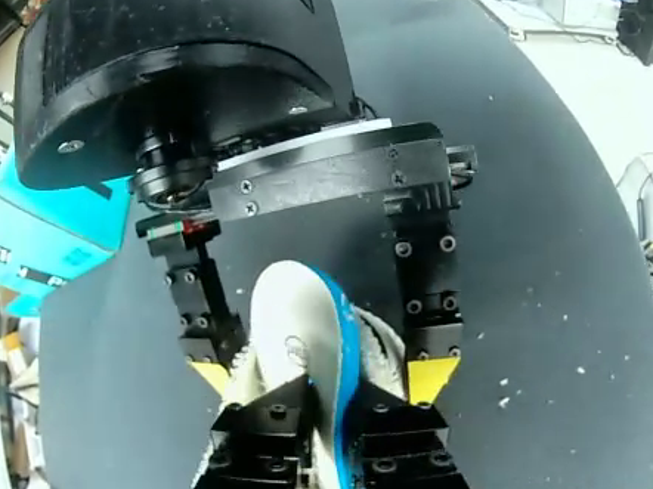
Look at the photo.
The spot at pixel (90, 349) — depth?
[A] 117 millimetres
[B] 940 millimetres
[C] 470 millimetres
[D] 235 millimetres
[D]
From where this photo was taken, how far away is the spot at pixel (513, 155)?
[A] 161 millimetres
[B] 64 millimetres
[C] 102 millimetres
[A]
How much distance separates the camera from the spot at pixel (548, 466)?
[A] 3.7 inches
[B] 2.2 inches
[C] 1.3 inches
[A]
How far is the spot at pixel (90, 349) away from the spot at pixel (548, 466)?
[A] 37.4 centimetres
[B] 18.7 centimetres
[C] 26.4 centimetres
[A]
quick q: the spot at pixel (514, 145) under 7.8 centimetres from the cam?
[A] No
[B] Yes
[A]
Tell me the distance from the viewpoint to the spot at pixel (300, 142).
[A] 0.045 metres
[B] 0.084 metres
[B]
